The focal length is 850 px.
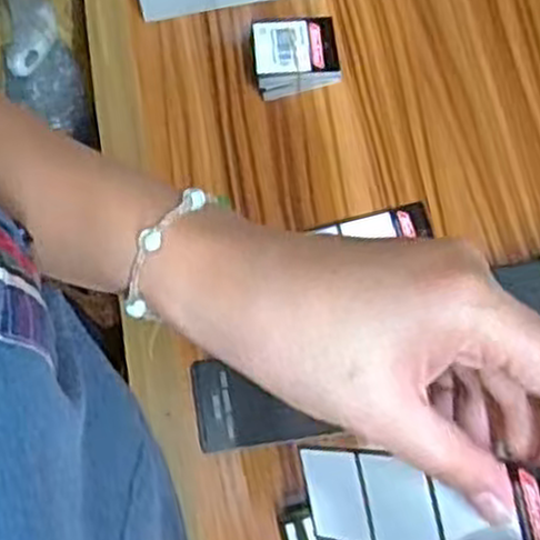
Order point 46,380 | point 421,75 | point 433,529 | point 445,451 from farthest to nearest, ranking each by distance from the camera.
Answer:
point 421,75 > point 433,529 > point 445,451 > point 46,380

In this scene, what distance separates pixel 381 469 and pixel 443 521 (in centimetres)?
2.8

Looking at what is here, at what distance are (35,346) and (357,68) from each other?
39.9cm

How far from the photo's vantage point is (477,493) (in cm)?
27.6

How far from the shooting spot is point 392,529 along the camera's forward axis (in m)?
0.321

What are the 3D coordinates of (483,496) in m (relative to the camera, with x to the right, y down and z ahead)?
(0.064, 0.068, 0.276)

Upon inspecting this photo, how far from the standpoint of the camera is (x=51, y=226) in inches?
11.20

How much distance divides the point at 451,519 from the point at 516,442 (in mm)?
43

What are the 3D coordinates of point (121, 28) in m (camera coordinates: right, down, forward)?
(-0.101, -0.164, 0.559)

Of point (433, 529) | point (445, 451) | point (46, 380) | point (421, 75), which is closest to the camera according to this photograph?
point (46, 380)

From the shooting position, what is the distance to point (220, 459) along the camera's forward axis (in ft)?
1.624

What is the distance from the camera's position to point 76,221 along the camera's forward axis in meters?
0.286

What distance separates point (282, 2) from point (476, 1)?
132 mm

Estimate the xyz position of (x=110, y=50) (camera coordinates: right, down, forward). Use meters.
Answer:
(-0.109, -0.150, 0.563)

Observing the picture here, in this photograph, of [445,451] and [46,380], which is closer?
[46,380]

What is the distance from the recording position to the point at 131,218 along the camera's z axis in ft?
0.951

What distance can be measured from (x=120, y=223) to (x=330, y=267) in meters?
0.075

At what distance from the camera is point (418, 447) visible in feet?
0.880

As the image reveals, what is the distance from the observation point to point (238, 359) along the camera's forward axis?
26.6 centimetres

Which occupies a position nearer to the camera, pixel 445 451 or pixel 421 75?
pixel 445 451

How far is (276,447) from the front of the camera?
0.495 m

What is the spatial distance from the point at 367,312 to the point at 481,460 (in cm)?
6.0
